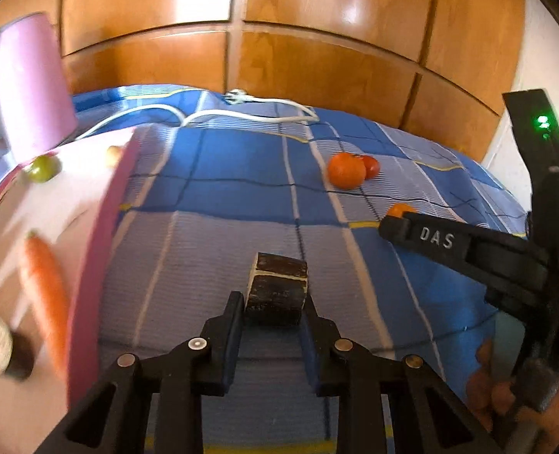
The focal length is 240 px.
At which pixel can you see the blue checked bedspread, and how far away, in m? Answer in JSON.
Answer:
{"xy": [232, 184], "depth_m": 0.205}

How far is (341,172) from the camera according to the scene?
22.0 centimetres

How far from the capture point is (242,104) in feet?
1.143

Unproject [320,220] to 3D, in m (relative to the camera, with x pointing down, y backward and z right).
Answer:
(-0.005, -0.191, 0.033)

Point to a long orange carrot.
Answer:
[45, 281]

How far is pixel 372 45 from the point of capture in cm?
33.7

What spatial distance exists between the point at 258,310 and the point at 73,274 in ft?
0.408

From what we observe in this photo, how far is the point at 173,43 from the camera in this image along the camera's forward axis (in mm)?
301

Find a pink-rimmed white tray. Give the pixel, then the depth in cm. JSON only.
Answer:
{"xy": [90, 261], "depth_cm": 9.3}

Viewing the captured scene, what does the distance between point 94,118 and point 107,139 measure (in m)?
0.226

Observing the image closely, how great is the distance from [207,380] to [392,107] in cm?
55.8

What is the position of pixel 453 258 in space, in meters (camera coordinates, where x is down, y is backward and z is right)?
(0.011, -0.073, 0.067)

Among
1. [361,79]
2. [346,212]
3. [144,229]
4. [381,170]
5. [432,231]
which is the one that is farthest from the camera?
[361,79]

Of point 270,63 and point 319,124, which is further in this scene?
point 270,63

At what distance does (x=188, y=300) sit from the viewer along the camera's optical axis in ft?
0.393

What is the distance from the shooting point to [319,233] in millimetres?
180

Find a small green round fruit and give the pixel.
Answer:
(43, 168)

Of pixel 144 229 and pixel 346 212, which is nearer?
pixel 144 229

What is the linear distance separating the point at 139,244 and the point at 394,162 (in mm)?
324

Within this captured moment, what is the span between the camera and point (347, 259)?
16.4cm

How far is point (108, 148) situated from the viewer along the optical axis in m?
0.184
